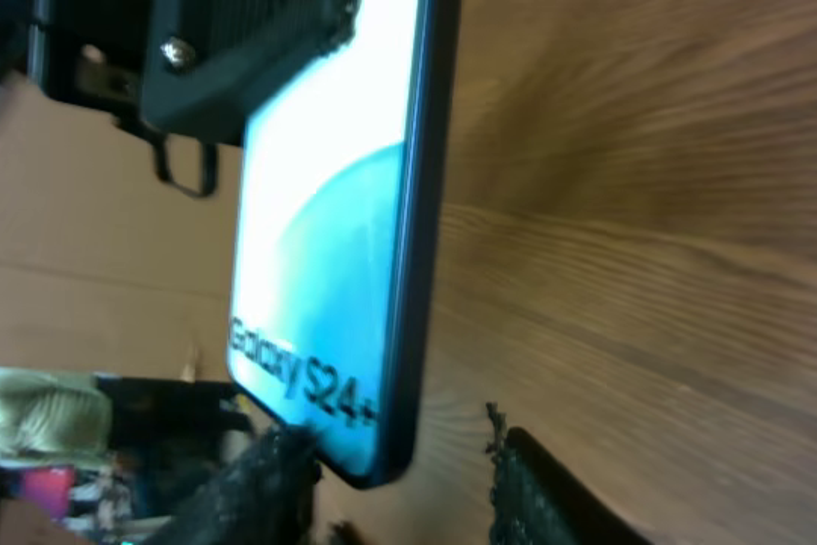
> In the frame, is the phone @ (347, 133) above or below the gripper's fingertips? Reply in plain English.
In the frame, the phone @ (347, 133) is above the gripper's fingertips.
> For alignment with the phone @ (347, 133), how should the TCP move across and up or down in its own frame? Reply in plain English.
In the wrist camera view, aligning the jaws with the phone @ (347, 133) takes a move of 11 mm left and 57 mm up.
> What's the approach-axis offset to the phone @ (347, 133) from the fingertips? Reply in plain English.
Moving straight along its axis, the tool tip reaches the level of the phone @ (347, 133) after 18 mm.
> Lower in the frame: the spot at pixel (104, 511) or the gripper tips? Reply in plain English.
In the frame, the spot at pixel (104, 511) appears lower than the gripper tips.
